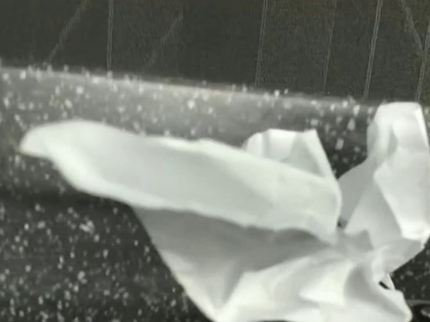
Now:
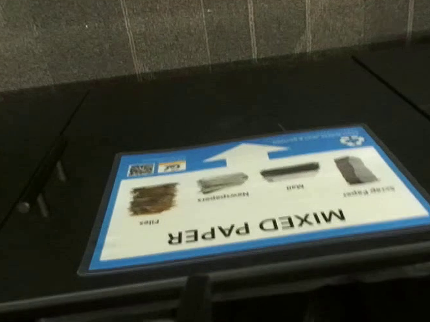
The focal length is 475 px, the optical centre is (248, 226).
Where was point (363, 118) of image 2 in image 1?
out of view
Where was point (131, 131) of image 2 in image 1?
hidden
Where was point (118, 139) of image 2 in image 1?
hidden
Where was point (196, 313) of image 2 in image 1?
on the gripper
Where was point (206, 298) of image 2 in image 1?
on the gripper
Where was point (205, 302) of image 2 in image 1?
on the gripper
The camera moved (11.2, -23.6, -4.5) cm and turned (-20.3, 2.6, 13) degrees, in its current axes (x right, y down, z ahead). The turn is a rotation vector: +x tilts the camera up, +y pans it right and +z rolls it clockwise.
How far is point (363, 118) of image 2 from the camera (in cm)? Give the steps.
In image 1: out of view, so can't triangulate
Depth by eye ≈ 57.0 cm
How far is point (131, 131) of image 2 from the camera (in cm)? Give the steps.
In image 1: hidden, so can't triangulate
Depth by eye ≈ 61.5 cm
